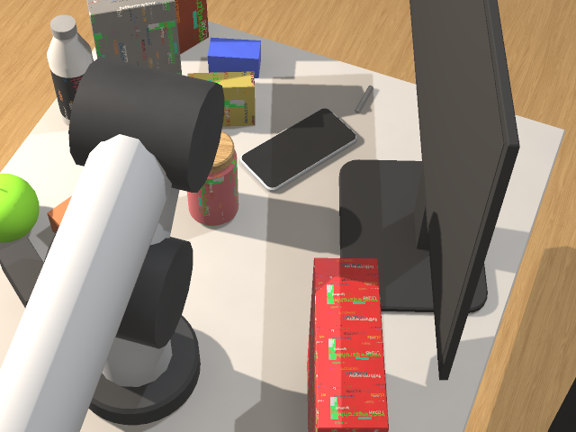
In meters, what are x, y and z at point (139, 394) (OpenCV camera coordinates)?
(-0.156, 0.187, 1.062)

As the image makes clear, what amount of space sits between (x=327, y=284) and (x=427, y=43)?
305mm

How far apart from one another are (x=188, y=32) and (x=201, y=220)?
30.7cm

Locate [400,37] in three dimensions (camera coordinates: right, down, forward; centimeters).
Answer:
(28.9, -45.8, 260.3)

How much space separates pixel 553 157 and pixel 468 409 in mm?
384

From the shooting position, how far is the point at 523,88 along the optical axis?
2.50 m

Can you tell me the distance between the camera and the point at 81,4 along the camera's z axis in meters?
2.65

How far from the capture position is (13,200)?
45.90 inches

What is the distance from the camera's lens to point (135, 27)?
1231mm

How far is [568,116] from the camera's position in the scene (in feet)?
8.04

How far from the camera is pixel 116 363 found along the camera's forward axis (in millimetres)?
1026

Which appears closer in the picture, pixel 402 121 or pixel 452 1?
pixel 452 1

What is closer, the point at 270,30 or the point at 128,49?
the point at 128,49

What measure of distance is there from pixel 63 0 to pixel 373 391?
2.04m

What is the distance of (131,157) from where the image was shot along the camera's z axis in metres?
0.90

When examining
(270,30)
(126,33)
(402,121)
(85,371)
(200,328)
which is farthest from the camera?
(270,30)

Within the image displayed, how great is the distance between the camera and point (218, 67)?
1372 millimetres
